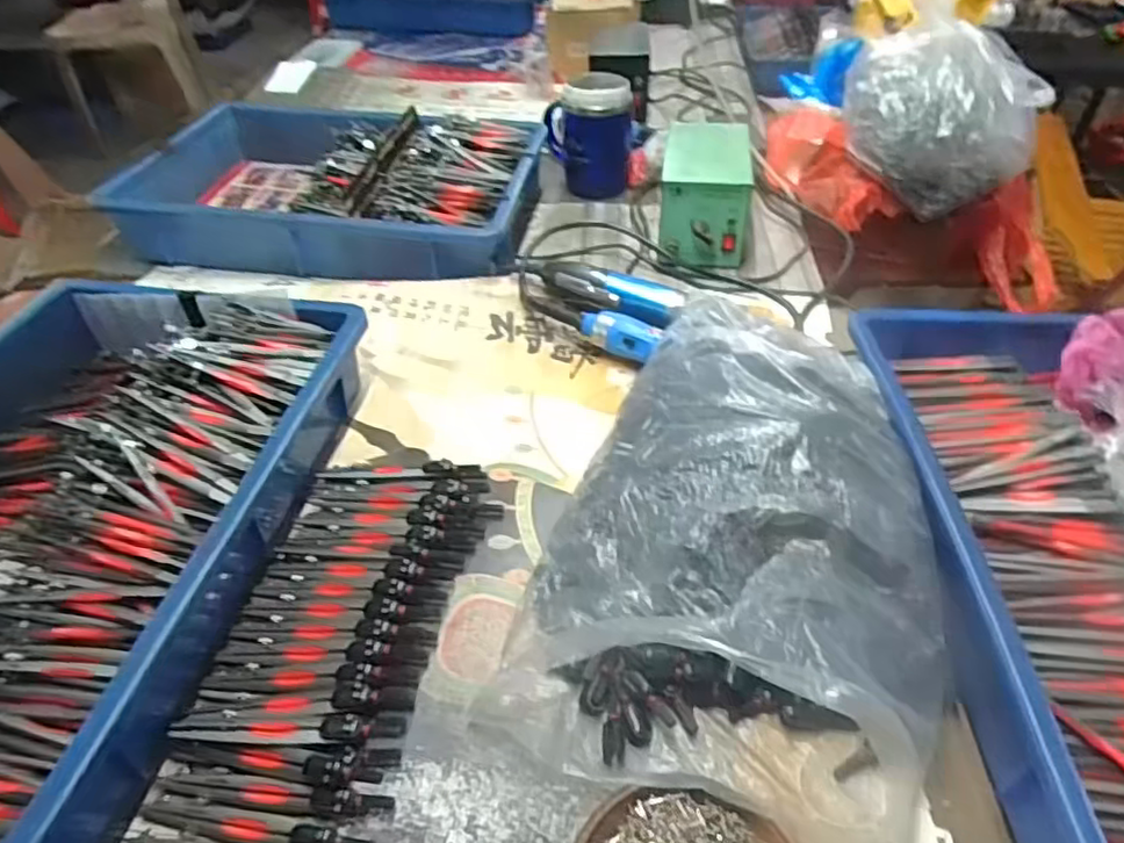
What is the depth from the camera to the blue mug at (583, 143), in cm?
88.5
